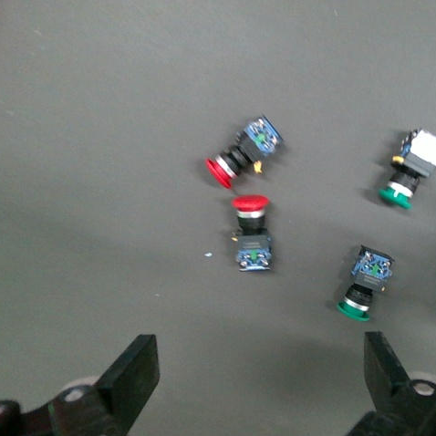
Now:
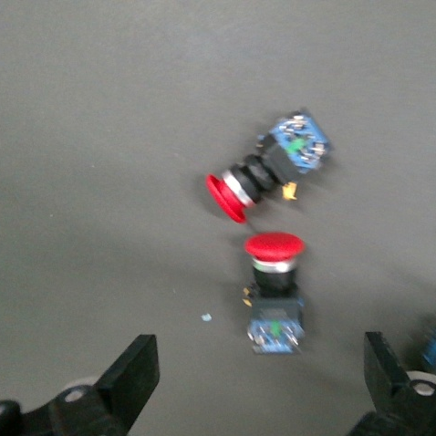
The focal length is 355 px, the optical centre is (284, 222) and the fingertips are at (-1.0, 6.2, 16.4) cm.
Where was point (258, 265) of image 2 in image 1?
[240, 214]
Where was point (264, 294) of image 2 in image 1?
[245, 233]
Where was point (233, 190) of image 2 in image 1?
[223, 167]
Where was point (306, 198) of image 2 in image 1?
[269, 172]
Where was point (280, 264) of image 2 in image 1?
[254, 212]
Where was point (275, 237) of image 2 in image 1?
[251, 197]
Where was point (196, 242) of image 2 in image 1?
[200, 203]
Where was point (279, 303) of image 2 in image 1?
[255, 238]
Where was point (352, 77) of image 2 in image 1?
[294, 93]
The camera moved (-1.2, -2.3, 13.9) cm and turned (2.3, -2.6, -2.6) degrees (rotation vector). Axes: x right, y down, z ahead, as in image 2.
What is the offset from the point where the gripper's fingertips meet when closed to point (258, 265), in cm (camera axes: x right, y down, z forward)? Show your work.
Match in image 1: (240, 214)
Lens distortion: small
Without the rotation = (240, 214) rotated by (-2.3, 2.6, 2.6) degrees = (256, 227)
Disparity in y = 227 - 265 = -38 px
Pixels from centre = 227 - 222 = 5 px
Depth = (focal length * move down - pixels from centre * move ahead) / disparity = (355 * (-2.3) - 5 * 13.9) / (-38) = (-816.5 - 69.5) / (-38) = -886 / (-38) = 23.3 cm
Right of the camera = (x - centre x) * depth / focal length = (258 - 284) * 23.3 / 355 = -1.7 cm
Down from the camera = (y - centre y) * depth / focal length = (265 - 222) * 23.3 / 355 = 2.8 cm
Offset = (right, down, depth) - fingertips = (-1.7, 2.8, 23.3) - (-1.0, 6.2, 16.4) = (-0.7, -3.4, 6.9) cm
Between the fingers? no
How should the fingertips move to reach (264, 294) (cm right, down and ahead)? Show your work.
Match in image 1: (245, 233)
Lens distortion: small
Without the rotation = (245, 233) rotated by (-2.3, 2.6, 2.6) degrees = (260, 246)
Disparity in y = 246 - 294 = -48 px
Pixels from centre = 246 - 222 = 24 px
Depth = (focal length * move down - pixels from centre * move ahead) / disparity = (355 * (-2.3) - 24 * 13.9) / (-48) = (-816.5 - 333.6) / (-48) = -1150.1 / (-48) = 24.0 cm
Right of the camera = (x - centre x) * depth / focal length = (264 - 284) * 24.0 / 355 = -1.4 cm
Down from the camera = (y - centre y) * depth / focal length = (294 - 222) * 24.0 / 355 = 4.9 cm
Offset = (right, down, depth) - fingertips = (-1.4, 4.9, 24.0) - (-1.0, 6.2, 16.4) = (-0.4, -1.3, 7.6) cm
Between the fingers? no
